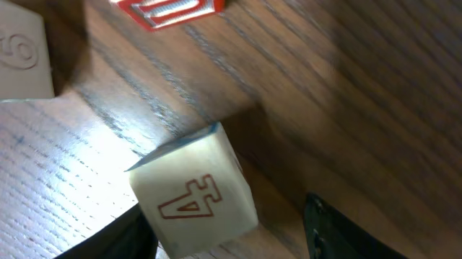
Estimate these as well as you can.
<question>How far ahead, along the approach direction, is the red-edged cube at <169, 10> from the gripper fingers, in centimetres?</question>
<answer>approximately 1.4 centimetres</answer>
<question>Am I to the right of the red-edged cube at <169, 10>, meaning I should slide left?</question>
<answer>yes</answer>
